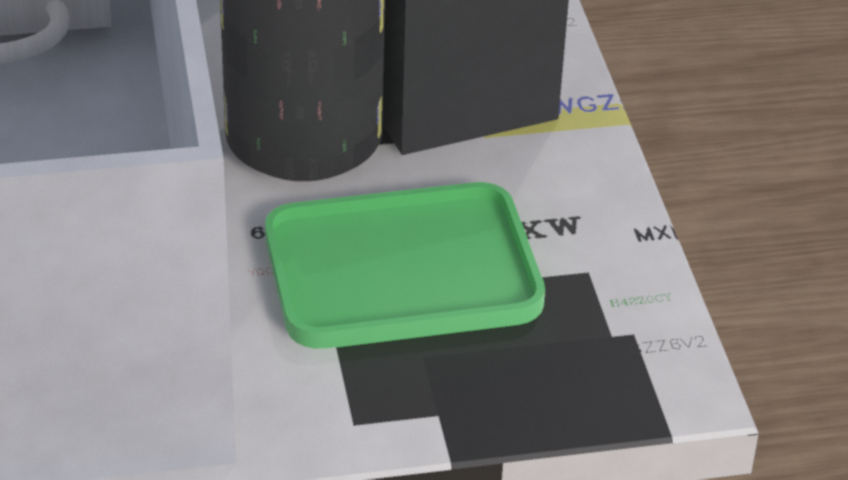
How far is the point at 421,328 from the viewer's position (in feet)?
3.302

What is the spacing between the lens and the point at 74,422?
0.913 m

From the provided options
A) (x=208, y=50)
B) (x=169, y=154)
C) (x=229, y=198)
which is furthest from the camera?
(x=208, y=50)

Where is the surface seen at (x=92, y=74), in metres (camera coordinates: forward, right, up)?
(1.149, -0.175, 0.087)

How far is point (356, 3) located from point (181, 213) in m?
0.214

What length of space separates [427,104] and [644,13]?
167.3 cm

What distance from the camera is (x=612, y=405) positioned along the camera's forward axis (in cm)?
98.0

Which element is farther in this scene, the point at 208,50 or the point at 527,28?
the point at 208,50

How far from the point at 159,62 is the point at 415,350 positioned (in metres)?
0.244

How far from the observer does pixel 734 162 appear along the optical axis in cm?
251.0

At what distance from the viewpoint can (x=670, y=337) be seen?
3.327 feet

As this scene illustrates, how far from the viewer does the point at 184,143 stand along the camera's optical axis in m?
0.956

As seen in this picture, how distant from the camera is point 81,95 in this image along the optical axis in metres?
1.136

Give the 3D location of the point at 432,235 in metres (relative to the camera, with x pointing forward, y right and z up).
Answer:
(1.059, 0.004, 0.002)

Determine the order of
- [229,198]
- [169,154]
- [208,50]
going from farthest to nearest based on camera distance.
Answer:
[208,50], [229,198], [169,154]

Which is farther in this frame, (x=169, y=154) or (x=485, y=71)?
(x=485, y=71)

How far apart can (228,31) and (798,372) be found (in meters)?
1.317

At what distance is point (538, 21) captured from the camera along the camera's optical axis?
1087 mm

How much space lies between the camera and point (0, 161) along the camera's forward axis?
109.3 centimetres

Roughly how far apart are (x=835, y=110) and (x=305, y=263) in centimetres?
165.1

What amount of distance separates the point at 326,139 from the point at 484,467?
0.666 feet

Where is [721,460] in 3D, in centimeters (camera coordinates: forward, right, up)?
(97.9, 13.4, -9.9)
